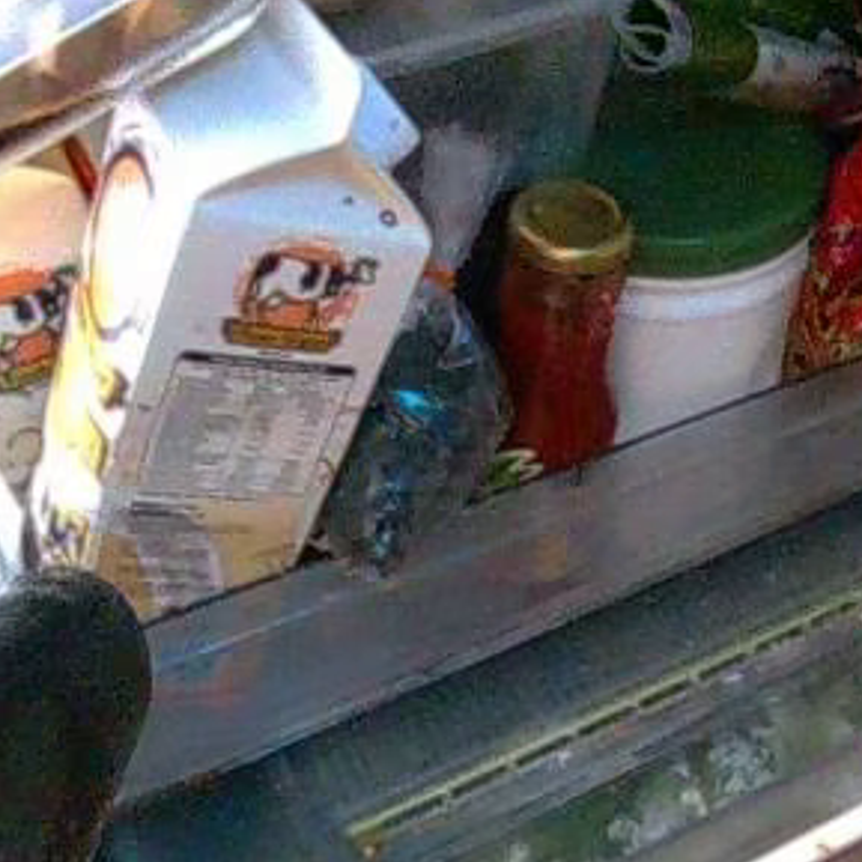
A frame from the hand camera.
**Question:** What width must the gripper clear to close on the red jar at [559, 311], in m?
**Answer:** Approx. 0.036 meters

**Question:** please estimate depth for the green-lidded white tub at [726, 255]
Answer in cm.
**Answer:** Approx. 39.8 centimeters

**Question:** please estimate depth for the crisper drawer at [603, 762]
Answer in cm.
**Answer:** Approx. 47.8 centimeters

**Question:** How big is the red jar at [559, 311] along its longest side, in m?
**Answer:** Approx. 0.097 meters

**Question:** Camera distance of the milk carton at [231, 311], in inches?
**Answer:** Approx. 12.1 inches

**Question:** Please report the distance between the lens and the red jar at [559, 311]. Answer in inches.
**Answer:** Approx. 14.8 inches

